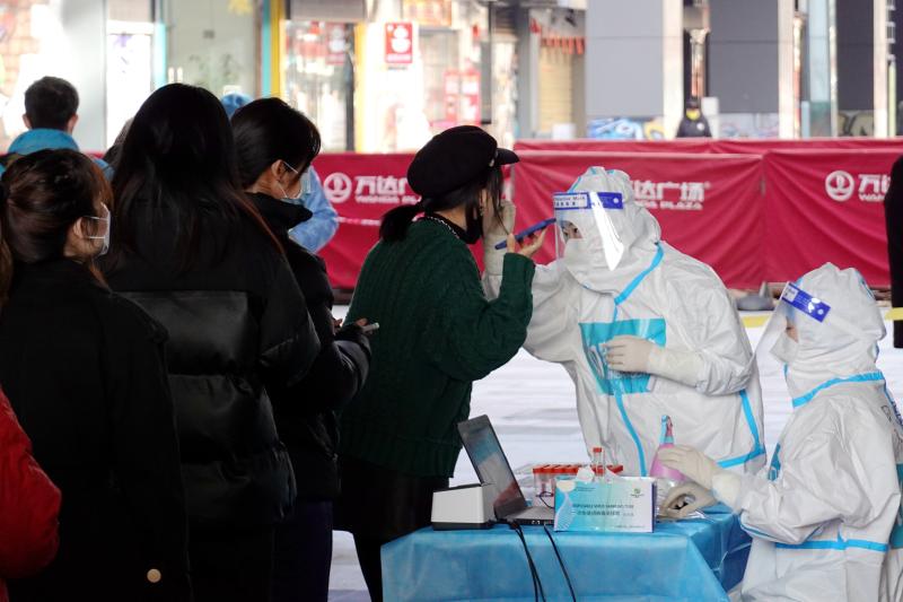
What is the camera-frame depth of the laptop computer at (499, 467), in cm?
792.1
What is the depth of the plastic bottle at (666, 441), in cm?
839.7
